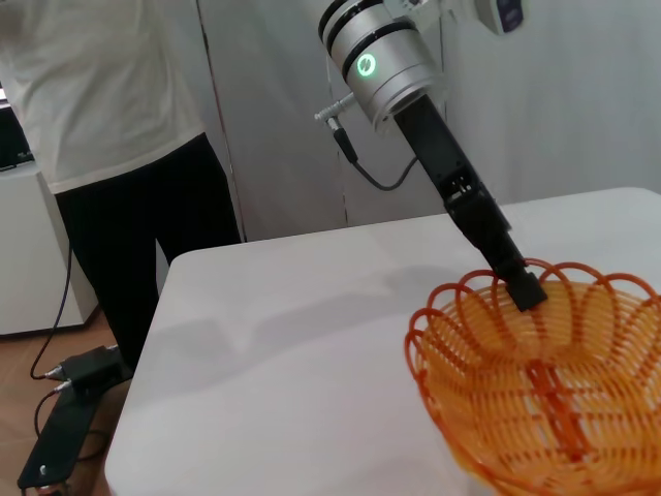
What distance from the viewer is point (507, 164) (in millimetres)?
1563

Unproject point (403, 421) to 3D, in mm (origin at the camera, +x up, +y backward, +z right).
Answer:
(-116, -425, 45)

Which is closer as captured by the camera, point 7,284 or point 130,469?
point 130,469

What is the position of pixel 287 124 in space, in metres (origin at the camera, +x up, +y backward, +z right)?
(0.394, -1.965, -0.157)

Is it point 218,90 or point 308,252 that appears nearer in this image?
point 308,252

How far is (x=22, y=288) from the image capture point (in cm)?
203.7

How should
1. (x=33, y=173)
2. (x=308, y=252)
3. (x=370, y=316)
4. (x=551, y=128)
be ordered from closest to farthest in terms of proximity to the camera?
(x=370, y=316) < (x=308, y=252) < (x=551, y=128) < (x=33, y=173)

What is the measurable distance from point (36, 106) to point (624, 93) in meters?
0.964

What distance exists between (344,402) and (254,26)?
1607mm

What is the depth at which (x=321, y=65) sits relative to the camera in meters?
1.901

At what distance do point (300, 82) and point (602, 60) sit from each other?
1.021 meters

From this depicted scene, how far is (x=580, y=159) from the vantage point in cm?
121.5

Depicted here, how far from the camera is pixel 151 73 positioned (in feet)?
3.609

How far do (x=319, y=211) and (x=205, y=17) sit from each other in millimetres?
689

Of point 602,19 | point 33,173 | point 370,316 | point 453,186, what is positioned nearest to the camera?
point 453,186

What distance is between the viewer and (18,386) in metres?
1.880

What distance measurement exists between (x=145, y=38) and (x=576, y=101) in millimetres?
791

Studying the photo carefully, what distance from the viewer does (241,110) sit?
6.354 feet

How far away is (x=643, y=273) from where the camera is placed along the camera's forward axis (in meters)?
0.594

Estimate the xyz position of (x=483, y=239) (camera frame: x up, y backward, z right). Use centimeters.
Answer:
(0.7, -42.0, 9.8)

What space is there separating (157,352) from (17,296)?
5.751ft

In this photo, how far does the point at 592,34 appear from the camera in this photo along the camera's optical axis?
110.9 cm

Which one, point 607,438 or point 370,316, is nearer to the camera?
point 607,438
